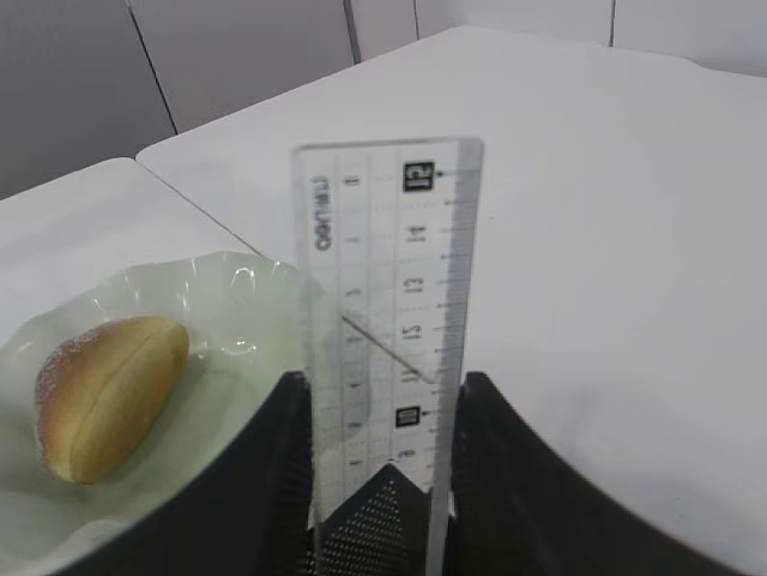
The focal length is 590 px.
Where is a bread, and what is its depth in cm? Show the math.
Location: (104, 395)
Opposite edges: (52, 473), (144, 316)
Apparent span = √((144 - 52)² + (473 - 316)²) = 182 px
Physical span ≈ 10.3 cm
Depth = focal length · physical span / apparent span = 590 · 10.3 / 182 = 33.4 cm
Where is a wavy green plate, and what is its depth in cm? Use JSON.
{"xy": [240, 347], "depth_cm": 40.9}
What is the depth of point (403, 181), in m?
0.100
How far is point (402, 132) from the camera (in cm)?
68.9
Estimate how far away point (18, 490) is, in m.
0.304
